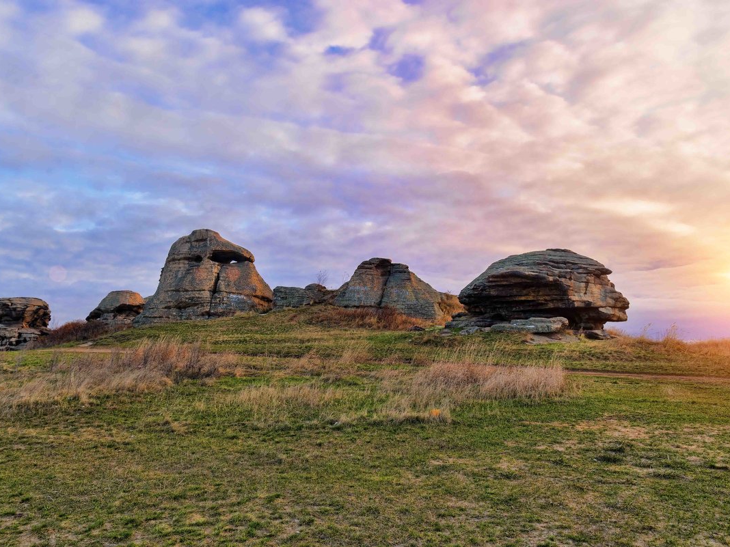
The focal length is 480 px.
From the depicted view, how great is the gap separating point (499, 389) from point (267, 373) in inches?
260

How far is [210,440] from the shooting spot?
778cm

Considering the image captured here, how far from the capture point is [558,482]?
5708 mm

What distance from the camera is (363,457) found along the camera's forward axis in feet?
22.4

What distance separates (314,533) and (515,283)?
2052 cm

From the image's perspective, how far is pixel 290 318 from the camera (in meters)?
31.2

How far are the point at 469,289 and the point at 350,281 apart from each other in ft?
41.8

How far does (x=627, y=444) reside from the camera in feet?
23.8

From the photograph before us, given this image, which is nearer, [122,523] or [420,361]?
[122,523]

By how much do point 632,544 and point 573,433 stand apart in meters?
4.02

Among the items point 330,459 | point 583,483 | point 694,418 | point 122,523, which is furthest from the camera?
point 694,418

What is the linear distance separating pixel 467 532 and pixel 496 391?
690 cm

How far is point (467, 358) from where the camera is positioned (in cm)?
1685

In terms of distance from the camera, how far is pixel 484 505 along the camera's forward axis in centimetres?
501

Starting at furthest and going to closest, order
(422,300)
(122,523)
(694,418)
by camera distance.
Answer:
(422,300) > (694,418) > (122,523)

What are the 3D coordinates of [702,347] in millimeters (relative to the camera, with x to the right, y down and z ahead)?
(13697, 3017, 20155)

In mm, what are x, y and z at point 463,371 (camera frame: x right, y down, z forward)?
(2519, 2529, 12561)

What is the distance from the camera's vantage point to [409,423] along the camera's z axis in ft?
28.9

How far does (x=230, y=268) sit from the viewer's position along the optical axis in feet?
116

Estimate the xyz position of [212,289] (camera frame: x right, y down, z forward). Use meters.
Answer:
(-10.74, 1.18, 33.74)

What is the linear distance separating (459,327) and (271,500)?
20.3m

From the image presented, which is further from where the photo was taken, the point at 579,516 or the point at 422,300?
the point at 422,300

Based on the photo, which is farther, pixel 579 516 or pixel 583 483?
pixel 583 483
